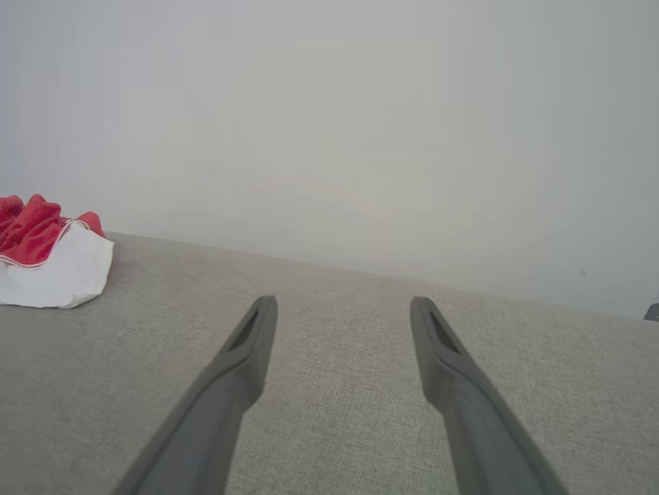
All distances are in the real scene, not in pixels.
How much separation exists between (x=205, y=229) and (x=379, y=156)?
36.4 centimetres

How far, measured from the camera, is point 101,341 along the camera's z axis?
266 millimetres

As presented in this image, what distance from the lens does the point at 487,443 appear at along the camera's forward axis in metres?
0.06

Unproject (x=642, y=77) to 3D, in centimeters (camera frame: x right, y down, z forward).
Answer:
(34.3, -18.7, 34.8)

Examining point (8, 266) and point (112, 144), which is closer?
point (8, 266)

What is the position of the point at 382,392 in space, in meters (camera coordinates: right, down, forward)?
(0.034, 0.092, 0.213)

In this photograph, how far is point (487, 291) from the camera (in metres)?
0.52

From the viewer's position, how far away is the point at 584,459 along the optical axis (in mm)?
172

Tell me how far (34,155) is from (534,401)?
972mm

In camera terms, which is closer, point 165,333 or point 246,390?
point 246,390

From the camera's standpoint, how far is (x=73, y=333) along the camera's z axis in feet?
0.91

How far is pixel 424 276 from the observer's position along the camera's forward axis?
0.54m

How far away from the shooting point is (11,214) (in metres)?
0.40

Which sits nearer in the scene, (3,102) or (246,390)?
(246,390)

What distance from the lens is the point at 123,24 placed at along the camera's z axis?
524mm

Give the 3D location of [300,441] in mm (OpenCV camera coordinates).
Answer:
(-16, 107, 185)

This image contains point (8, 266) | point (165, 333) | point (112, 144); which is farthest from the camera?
point (112, 144)

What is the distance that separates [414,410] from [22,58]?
882 mm

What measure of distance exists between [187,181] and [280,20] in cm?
31.6

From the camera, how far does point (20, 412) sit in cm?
21.0

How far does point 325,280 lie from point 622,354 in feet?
0.83

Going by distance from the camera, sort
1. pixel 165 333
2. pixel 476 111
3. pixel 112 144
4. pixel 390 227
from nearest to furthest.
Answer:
pixel 165 333 → pixel 476 111 → pixel 390 227 → pixel 112 144

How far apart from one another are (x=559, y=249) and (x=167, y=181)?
2.146 feet
